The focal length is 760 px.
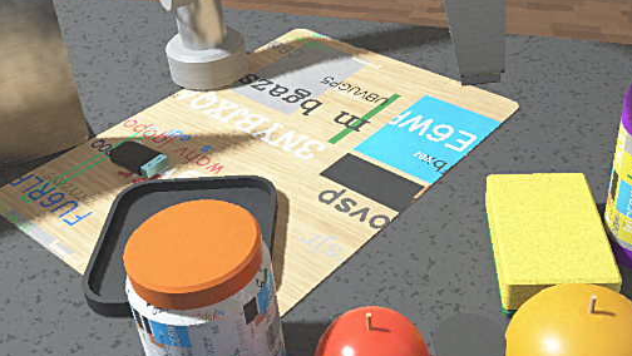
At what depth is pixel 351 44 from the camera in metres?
0.739

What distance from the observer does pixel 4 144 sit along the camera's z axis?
1.951 feet

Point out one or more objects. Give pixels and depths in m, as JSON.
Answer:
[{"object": "plug", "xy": [138, 158], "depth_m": 0.592}, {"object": "jar", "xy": [206, 307], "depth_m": 0.363}]

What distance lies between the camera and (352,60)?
71.0 centimetres

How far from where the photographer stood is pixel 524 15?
7.229 ft

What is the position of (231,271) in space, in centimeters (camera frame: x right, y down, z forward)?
(-3.9, 4.3, 35.9)

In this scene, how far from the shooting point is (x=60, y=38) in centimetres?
55.8

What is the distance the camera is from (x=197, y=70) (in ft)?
2.196

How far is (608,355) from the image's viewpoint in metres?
0.336

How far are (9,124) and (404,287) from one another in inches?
12.75

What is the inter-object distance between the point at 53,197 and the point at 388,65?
1.015ft

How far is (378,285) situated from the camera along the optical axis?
1.571 ft

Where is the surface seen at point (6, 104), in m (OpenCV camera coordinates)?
(-0.226, -0.055, 0.573)
